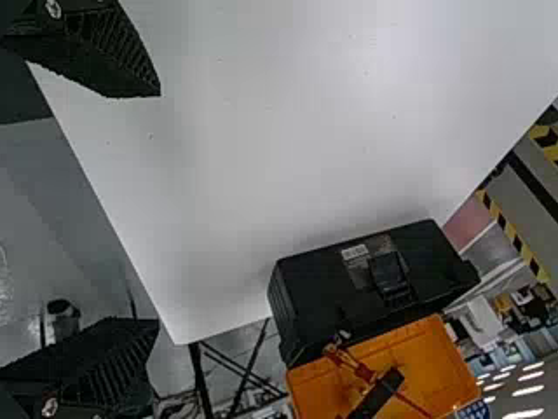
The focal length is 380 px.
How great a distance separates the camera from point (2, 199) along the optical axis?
1.34 metres

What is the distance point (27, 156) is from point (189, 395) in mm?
3451

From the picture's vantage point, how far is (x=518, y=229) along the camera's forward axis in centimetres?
249.8

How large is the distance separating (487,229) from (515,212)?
1612 millimetres

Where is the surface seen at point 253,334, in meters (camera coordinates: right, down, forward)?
(-0.251, 1.266, 3.860)

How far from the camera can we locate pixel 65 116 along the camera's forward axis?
0.919 feet

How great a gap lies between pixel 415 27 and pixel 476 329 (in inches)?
374.68

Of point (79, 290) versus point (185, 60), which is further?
point (79, 290)

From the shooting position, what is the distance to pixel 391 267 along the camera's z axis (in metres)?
0.63

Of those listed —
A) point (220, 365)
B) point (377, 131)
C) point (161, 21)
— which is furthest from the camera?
point (220, 365)

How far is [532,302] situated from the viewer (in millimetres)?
9267

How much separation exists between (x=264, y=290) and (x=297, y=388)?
7.55 inches

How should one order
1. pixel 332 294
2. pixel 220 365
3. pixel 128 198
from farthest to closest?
pixel 220 365
pixel 332 294
pixel 128 198

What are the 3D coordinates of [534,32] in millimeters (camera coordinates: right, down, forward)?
(266, -185, 375)

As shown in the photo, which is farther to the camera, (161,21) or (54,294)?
(54,294)

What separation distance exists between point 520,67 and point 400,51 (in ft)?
0.62

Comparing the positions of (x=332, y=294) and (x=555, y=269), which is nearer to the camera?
(x=332, y=294)

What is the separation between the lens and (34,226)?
4.902 ft

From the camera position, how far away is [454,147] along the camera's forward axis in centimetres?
52.2

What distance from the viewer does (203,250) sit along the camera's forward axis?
20.49 inches

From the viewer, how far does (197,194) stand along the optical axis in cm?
41.3

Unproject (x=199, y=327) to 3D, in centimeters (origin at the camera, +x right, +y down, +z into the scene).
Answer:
(-16.2, 24.3, 79.0)

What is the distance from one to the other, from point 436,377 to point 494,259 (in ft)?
17.71
